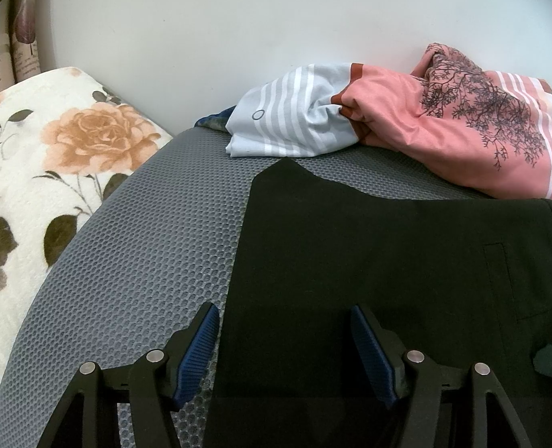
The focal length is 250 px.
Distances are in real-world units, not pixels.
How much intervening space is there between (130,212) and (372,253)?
19.6 centimetres

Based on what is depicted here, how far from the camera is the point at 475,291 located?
10.6cm

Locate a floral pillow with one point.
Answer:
(33, 179)

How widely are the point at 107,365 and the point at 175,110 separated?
43.1 cm

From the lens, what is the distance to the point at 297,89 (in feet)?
0.81

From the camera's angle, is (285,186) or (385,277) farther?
(285,186)

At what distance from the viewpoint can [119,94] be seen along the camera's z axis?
38.8 centimetres

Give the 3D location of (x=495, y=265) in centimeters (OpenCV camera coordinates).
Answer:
(13.8, 2.3, 11.0)

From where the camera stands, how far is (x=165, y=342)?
0.380 feet

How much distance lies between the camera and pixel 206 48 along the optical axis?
31.8 cm

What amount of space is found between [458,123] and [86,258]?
1.229 ft

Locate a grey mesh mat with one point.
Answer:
(141, 231)

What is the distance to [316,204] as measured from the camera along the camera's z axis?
6.02 inches

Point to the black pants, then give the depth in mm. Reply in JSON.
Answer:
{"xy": [382, 259], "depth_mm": 127}

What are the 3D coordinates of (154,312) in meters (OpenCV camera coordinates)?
(-0.072, 0.051, 0.128)

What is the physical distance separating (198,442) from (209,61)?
0.45 metres

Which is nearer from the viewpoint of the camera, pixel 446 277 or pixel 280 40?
pixel 446 277

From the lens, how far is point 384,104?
0.700 feet

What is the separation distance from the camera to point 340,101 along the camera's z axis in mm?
231
